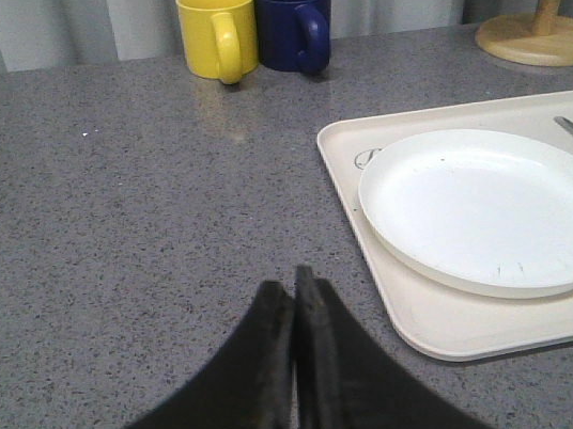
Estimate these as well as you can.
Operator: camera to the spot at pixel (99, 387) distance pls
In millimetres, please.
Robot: 301 mm
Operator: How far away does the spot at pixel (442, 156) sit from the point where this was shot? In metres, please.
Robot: 0.458 m
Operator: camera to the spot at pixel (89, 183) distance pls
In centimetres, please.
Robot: 45.9 cm
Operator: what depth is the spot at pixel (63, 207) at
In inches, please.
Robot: 17.1 in
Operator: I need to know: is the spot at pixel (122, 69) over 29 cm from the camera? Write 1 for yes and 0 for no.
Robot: 1
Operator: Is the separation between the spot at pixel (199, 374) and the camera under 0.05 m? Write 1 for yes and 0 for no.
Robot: 0
